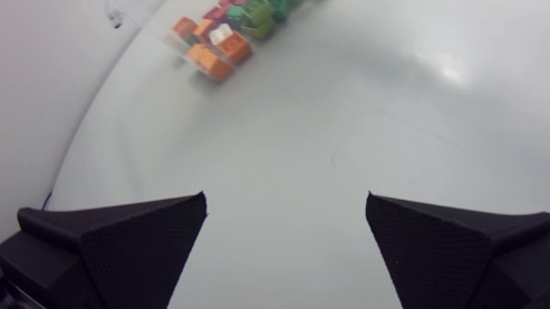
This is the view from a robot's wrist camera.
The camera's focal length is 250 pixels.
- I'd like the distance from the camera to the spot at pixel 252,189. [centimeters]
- Roughly 25.7 centimeters from the viewpoint.
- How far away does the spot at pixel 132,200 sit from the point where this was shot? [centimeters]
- It's roughly 32.5 centimeters from the lens.
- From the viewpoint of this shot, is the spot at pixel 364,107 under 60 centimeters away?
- yep
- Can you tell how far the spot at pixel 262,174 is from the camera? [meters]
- 0.258 meters.
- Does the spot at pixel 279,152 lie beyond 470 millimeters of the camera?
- nope
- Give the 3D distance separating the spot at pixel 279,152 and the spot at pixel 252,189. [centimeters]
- Approximately 4.7 centimeters.
